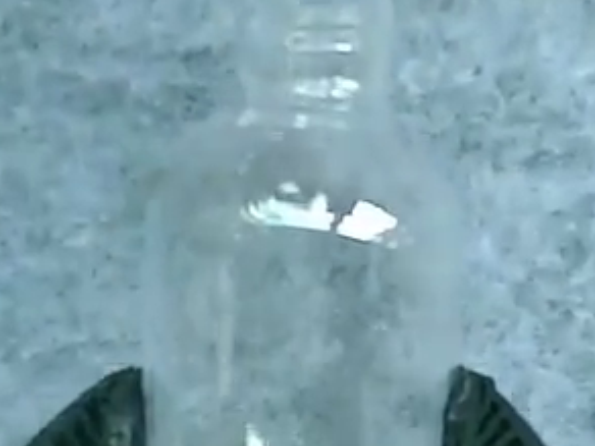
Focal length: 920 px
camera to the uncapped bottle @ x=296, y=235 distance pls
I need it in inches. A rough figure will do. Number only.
5
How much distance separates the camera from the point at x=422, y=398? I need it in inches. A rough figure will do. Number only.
5
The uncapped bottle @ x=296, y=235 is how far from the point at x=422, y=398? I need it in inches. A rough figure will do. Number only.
1
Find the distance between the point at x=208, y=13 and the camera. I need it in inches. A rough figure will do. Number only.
5
